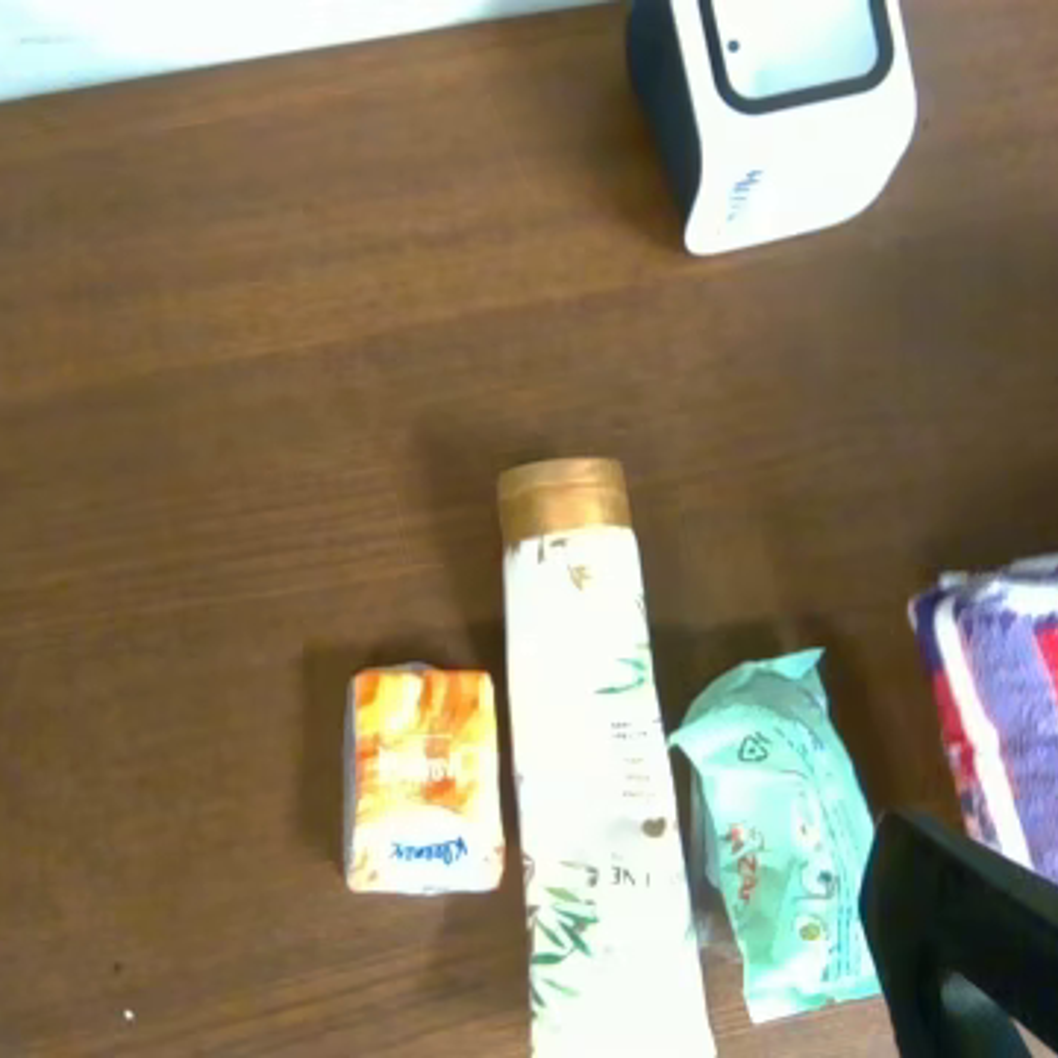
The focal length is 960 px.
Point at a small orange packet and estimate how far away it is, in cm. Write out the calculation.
Pixel: (427, 847)
Opposite edges: (424, 668), (424, 891)
Span in pixels = 891 - 668 = 223 px
Physical span: about 7.7 cm
Depth = focal length * physical span / span in pixels = 960 * 7.7 / 223 = 33.1 cm
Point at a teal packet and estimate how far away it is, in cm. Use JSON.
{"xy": [780, 806], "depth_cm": 31.3}
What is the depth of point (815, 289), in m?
0.419
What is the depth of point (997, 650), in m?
0.320
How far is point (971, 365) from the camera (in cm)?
41.1
